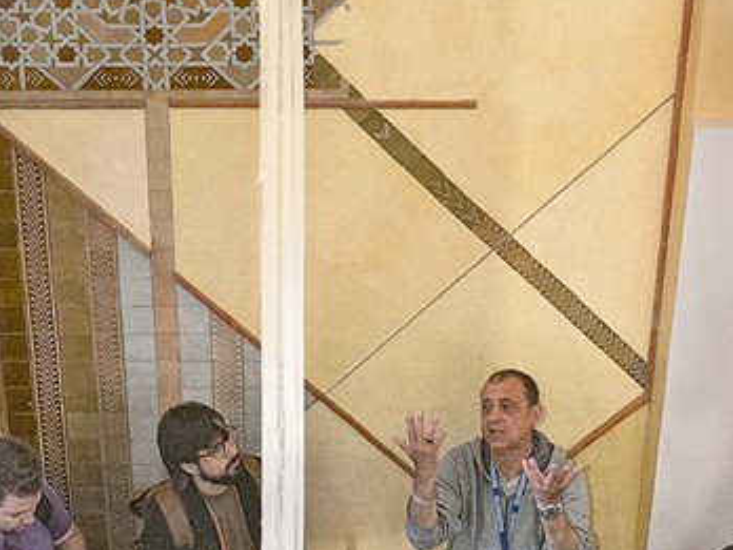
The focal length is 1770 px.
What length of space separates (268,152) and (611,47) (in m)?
2.06

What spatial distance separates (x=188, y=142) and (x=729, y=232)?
1.78 meters

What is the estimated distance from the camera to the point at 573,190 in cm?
583

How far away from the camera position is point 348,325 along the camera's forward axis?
601cm

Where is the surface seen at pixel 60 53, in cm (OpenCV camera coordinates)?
(-98, -71, 567)

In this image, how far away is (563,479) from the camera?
529cm

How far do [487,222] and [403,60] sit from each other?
0.62 metres

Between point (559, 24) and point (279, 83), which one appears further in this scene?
point (559, 24)

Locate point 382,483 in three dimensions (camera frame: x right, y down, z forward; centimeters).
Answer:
(6, 73, 621)

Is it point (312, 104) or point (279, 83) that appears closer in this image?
point (279, 83)

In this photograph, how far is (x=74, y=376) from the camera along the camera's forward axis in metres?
6.06

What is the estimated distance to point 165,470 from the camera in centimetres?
614

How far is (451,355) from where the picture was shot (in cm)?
605

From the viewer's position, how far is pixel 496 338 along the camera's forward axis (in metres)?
6.03

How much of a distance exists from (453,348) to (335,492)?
681 mm

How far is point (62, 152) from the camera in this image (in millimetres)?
5764

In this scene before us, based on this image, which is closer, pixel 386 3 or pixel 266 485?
pixel 266 485

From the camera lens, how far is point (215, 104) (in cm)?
571

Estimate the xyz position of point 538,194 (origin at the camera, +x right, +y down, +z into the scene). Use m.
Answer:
(0.56, -0.26, 5.83)

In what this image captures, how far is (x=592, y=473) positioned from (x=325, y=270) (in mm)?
1200

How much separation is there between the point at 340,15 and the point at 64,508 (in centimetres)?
179
